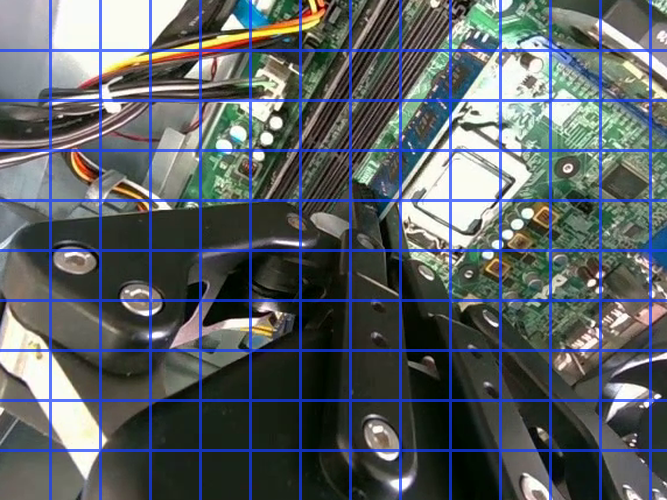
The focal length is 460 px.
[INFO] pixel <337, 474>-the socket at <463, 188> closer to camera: pixel <337, 474>
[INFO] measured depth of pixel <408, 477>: 0.063 m
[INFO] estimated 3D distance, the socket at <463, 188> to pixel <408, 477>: 0.182 m
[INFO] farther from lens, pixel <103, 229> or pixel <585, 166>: pixel <585, 166>
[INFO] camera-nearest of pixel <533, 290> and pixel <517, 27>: pixel <517, 27>
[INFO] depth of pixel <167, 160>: 0.233 m
